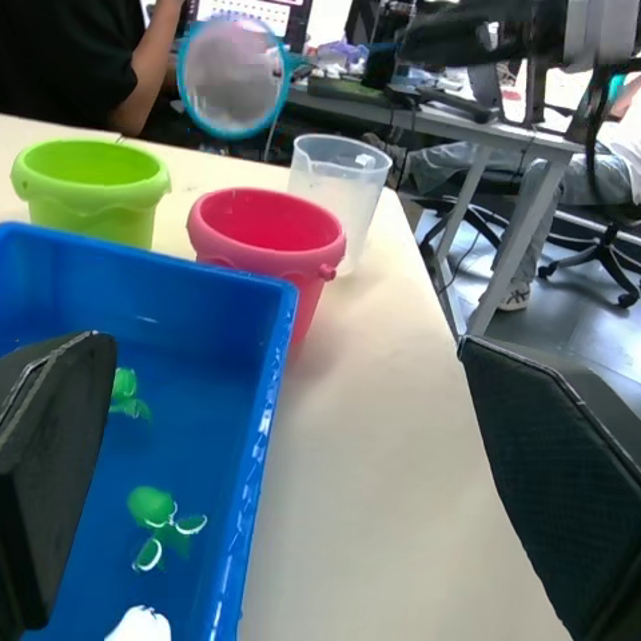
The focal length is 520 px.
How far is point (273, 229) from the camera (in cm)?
39.4
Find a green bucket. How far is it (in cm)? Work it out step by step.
Pixel: (92, 187)
Opposite edges: (12, 168), (158, 201)
Size in pixels = √((158 - 12)² + (201 - 168)²) = 150 px
Actual size ≈ 9.8 cm
Distance from the camera = focal length · actual size / size in pixels = 520 · 9.8 / 150 = 34.0 cm
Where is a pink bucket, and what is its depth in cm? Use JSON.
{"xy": [250, 230], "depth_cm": 39.2}
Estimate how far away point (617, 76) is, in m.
0.298
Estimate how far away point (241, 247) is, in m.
0.308
